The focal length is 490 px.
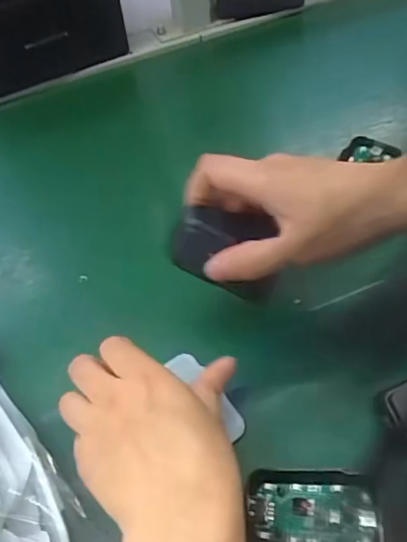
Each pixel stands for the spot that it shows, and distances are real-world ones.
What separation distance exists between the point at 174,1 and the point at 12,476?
58.8 cm

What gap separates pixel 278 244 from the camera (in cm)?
27.1

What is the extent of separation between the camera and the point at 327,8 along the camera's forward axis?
2.034 ft

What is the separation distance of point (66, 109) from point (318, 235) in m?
0.428

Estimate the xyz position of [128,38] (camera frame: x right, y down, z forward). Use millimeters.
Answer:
(-89, -276, 599)

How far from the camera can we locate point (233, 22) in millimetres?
607

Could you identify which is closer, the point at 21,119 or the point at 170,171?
the point at 21,119

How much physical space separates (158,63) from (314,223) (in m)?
0.412

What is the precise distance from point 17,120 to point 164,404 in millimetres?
461

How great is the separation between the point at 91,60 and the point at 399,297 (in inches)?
16.93

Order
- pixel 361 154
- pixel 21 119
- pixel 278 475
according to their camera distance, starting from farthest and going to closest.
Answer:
pixel 21 119
pixel 361 154
pixel 278 475

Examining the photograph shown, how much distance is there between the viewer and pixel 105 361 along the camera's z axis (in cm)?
27.1

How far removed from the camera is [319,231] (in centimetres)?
26.3

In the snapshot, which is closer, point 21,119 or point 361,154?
point 361,154

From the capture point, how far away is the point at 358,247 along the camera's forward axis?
0.874 ft

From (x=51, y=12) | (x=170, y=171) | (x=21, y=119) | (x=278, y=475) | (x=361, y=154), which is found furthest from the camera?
(x=170, y=171)

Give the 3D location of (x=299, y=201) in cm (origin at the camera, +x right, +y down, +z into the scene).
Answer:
(5.1, -3.6, 26.4)

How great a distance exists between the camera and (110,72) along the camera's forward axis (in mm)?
583

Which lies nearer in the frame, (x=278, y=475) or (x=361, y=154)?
(x=278, y=475)

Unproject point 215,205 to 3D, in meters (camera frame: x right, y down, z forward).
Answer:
(0.007, -0.039, 0.300)

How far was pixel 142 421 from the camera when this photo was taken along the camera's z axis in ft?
0.752

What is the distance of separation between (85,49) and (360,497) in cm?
52.5

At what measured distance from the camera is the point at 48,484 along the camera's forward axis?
0.831 feet
